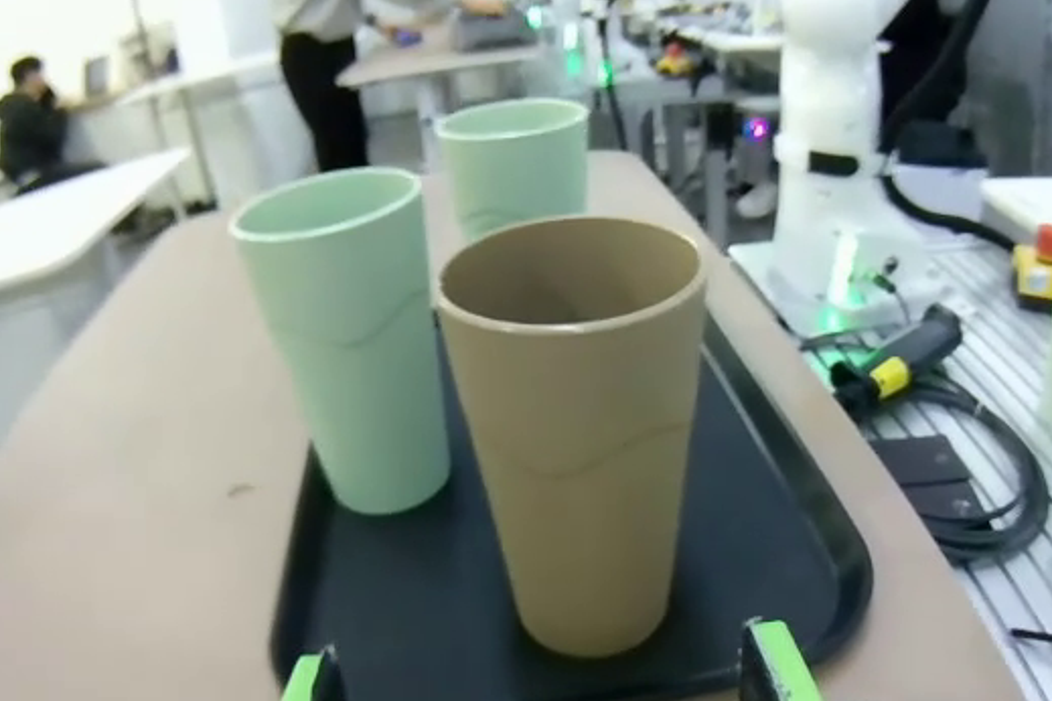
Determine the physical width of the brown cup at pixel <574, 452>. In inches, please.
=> around 2.8 in
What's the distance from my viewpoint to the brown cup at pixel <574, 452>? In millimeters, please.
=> around 218 mm
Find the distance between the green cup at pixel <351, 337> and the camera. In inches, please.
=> around 12.3 in
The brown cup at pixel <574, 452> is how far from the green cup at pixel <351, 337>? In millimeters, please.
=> around 134 mm
